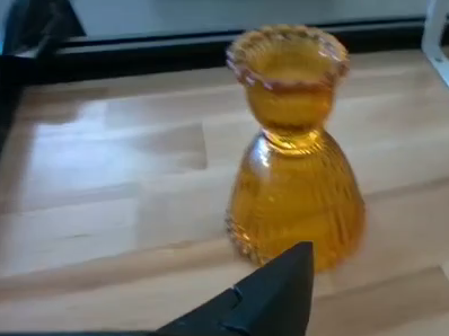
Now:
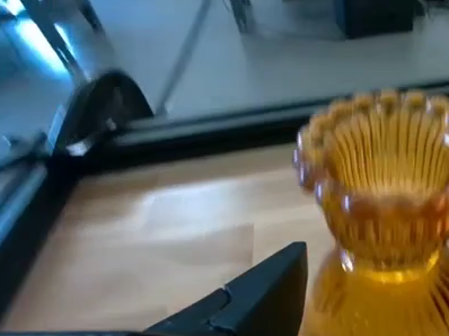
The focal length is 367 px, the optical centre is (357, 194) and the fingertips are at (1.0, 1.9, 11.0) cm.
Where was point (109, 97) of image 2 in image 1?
[46, 10]
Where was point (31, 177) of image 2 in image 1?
out of view
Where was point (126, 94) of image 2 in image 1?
[60, 8]
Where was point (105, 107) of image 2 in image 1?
[43, 20]
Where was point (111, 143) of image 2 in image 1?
[54, 54]
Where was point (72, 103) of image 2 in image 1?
[12, 11]
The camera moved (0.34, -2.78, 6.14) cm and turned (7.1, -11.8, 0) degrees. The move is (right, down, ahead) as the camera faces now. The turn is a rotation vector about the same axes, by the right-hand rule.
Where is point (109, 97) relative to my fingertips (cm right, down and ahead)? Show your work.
Match in image 1: (46, 10)
Lens distortion: small
Without the rotation = (46, 10) rotated by (-7.1, 11.8, 0) degrees = (169, 83)
Shift in x = 169 − 109 = 60 px
Pixels from centre = 169 − 357 = -188 px
Depth = (focal length × move right − pixels from centre × move ahead) ÷ shift = (367 × 0.34 − (-188) × 6.14) ÷ 60 = (124.78 − (-1154.32)) ÷ 60 = 1279.1 ÷ 60 = 21.3 cm
Right of the camera ≈ -14.6 cm
Down from the camera ≈ -5.7 cm
Offset = (right, down, depth) − fingertips = (-14.6, -5.7, 21.3) − (1.0, 1.9, 11.0) = (-15.6, -7.6, 10.3) cm
Would the fingertips close on that exact spot? no
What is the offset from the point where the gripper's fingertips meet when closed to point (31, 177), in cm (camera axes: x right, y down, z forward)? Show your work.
Match in image 1: out of view, so can't triangulate
Estimated depth ≈ 18.3 cm
Right of the camera ≈ -16.5 cm
Down from the camera ≈ -0.8 cm
Offset = (right, down, depth) − fingertips = (-16.5, -0.8, 18.3) − (1.0, 1.9, 11.0) = (-17.5, -2.7, 7.3) cm
Would the fingertips close on that exact spot? no
